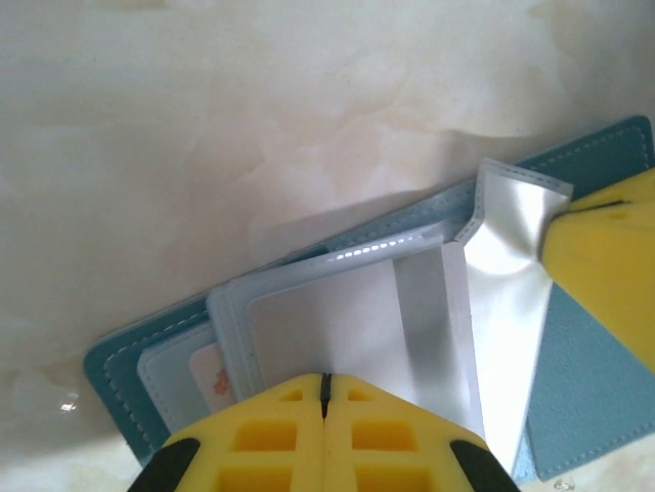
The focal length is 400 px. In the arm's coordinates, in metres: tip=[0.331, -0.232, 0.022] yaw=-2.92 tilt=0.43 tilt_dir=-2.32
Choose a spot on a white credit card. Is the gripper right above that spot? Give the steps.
White credit card: pixel (206, 363)
Spot straight below the gripper: (308, 373)
Error right in the picture ≈ -0.024 m
Error up in the picture ≈ 0.010 m
Picture right, in the arm's axes = (cos(yaw), sin(yaw)) = (cos(-2.92), sin(-2.92)) = (-0.976, -0.220)
Picture up, in the arm's axes = (-sin(yaw), cos(yaw)) = (0.220, -0.976)
Move = error right × picture right + error up × picture up = -0.024 × (-0.976, -0.220) + 0.010 × (0.220, -0.976) = (0.026, -0.004) m
New position = tip + move = (0.331, -0.232) + (0.026, -0.004) = (0.357, -0.236) m
Length of the move = √(0.026² + (-0.004)²) = 0.026 m
Lined up (within 0.02 m)? 0.026 ≥ 0.02, so no
